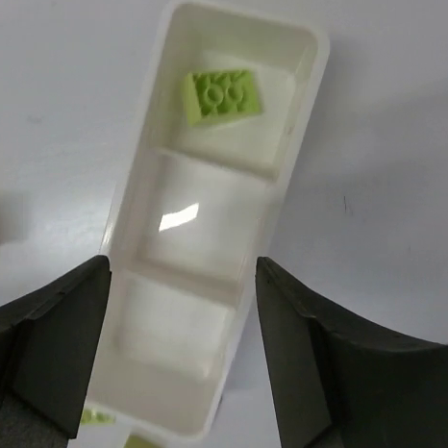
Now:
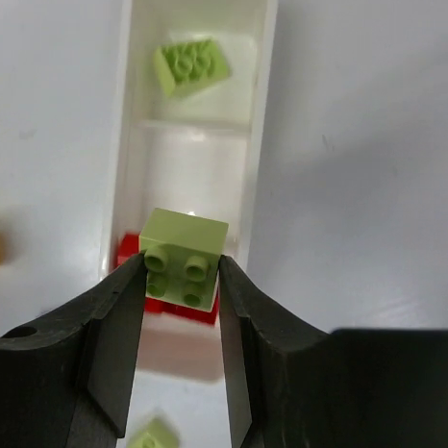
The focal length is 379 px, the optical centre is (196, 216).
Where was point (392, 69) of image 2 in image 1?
[432, 144]
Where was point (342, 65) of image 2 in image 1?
[380, 128]
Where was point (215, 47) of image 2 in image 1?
[251, 80]
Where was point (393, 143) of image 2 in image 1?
[413, 222]
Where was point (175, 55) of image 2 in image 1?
[206, 83]
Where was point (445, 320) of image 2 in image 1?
hidden
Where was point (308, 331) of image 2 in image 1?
on the gripper
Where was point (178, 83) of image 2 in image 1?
[204, 114]
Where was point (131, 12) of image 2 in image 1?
[168, 26]
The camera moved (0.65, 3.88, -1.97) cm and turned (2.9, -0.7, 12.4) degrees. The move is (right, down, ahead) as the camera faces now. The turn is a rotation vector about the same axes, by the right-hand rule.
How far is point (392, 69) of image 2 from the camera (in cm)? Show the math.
In image 1: (432, 144)
Lens distortion: small
Corrected for the turn = (432, 144) rotated by (-2.9, 0.7, -12.4) degrees = (417, 114)
Disparity in y = 114 - 69 = 45 px
Pixels from centre = 114 - 216 = -102 px
Depth = (focal length * move down - pixels from centre * move ahead) / disparity = (379 * 3.88 - (-102) * (-1.97)) / 45 = (1470.52 - 200.94) / 45 = 1269.58 / 45 = 28.2 cm
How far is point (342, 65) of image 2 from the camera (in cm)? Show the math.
In image 1: (380, 128)
Lens distortion: small
Corrected for the turn = (380, 128) rotated by (-2.9, 0.7, -12.4) degrees = (362, 110)
Disparity in y = 110 - 65 = 45 px
Pixels from centre = 110 - 216 = -106 px
Depth = (focal length * move down - pixels from centre * move ahead) / disparity = (379 * 3.88 - (-106) * (-1.97)) / 45 = (1470.52 - 208.82) / 45 = 1261.7 / 45 = 28.0 cm
